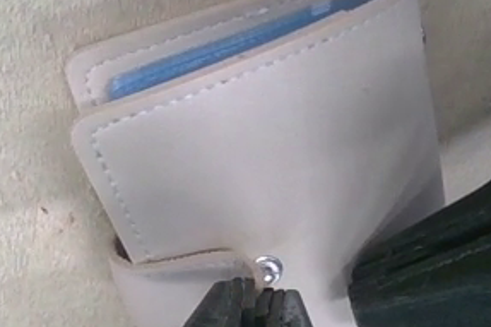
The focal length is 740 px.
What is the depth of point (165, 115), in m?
0.142
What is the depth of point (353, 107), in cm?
15.7
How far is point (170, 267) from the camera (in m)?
0.157
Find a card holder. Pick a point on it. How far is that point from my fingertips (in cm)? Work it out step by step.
Where the fingertips would meet: at (260, 298), depth ≈ 14.8 cm
Card holder: at (254, 137), depth ≈ 15.1 cm
Ahead = object depth - fingertip depth = 15.1 - 14.8 = 0.3 cm
Right of the fingertips ≈ -0.1 cm
Down from the fingertips ≈ -3.2 cm
Straight-line distance = √(ahead² + right² + down²) = √(0.3² + (-0.1)² + (-3.2)²) = 3.2 cm
